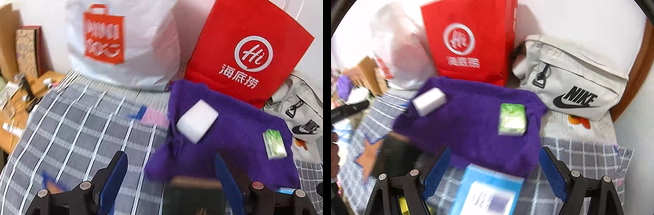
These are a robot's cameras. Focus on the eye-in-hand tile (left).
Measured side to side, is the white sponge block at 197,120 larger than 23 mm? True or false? true
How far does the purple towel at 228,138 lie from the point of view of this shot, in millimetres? 326
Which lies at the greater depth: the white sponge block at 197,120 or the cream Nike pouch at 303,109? cream Nike pouch
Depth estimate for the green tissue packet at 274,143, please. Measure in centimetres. 32.5
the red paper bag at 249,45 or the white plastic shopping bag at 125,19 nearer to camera white plastic shopping bag
